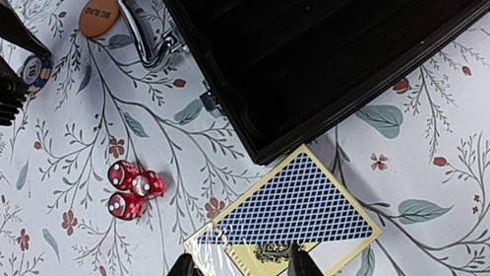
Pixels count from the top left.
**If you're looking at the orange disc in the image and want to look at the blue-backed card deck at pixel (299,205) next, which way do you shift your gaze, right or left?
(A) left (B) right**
B

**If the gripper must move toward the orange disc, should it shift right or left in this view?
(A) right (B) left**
B

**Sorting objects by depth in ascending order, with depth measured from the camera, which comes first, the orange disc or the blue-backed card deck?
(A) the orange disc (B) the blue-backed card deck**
B

